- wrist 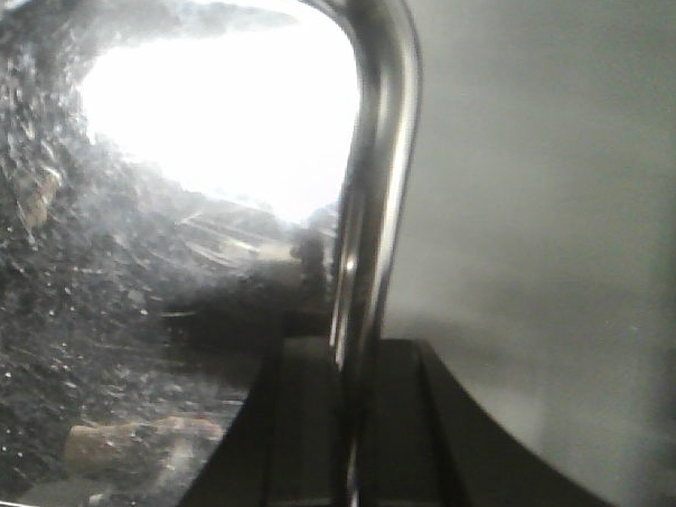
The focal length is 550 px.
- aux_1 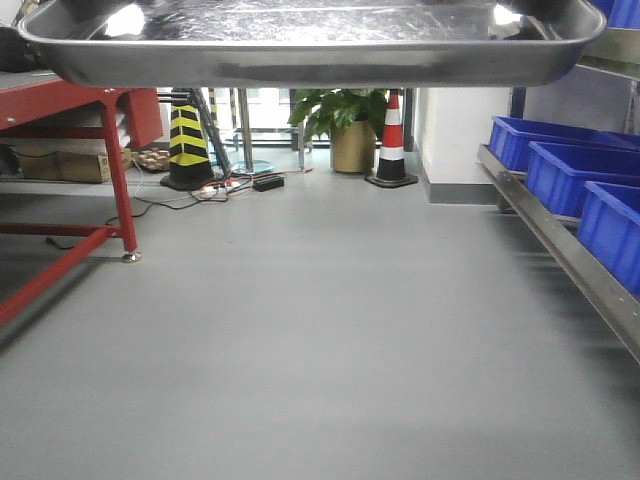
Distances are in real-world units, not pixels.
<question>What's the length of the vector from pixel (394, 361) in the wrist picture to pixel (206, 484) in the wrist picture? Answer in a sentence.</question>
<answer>Measured point to point, pixel (394, 361) in the wrist picture and pixel (206, 484) in the wrist picture are 41 millimeters apart.</answer>
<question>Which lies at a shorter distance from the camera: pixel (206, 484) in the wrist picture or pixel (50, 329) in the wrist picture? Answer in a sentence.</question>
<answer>Of pixel (206, 484) in the wrist picture and pixel (50, 329) in the wrist picture, the camera is closer to pixel (206, 484) in the wrist picture.</answer>
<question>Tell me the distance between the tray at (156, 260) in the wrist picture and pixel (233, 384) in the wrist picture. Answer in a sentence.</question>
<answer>The vector from the tray at (156, 260) in the wrist picture to pixel (233, 384) in the wrist picture has a length of 36 millimeters.</answer>
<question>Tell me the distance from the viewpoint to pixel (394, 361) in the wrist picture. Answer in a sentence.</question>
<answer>The camera is separated from pixel (394, 361) in the wrist picture by 101 millimeters.</answer>
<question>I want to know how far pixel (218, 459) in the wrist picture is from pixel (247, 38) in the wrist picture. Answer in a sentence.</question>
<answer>In the real scene, pixel (218, 459) in the wrist picture and pixel (247, 38) in the wrist picture are separated by 87 millimeters, point to point.</answer>
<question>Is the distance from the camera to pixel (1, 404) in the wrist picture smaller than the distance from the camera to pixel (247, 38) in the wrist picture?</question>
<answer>no</answer>
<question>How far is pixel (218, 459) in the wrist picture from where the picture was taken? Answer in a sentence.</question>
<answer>The camera sees pixel (218, 459) in the wrist picture at a depth of 77 millimeters.</answer>
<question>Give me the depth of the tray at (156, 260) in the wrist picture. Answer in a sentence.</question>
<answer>The distance between the lens and the tray at (156, 260) in the wrist picture is 133 millimeters.</answer>
